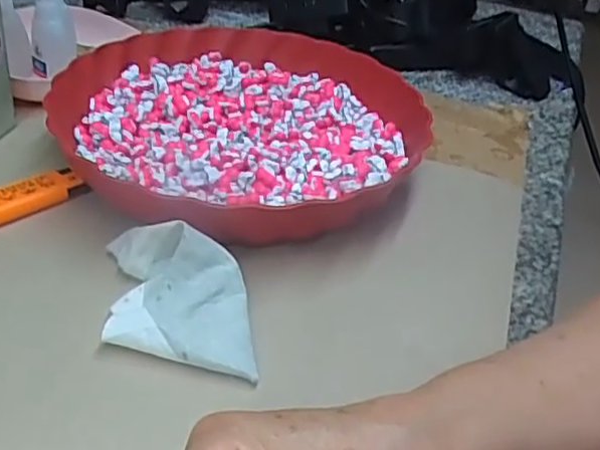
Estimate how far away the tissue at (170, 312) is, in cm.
34.1
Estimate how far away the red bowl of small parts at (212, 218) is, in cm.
45.7
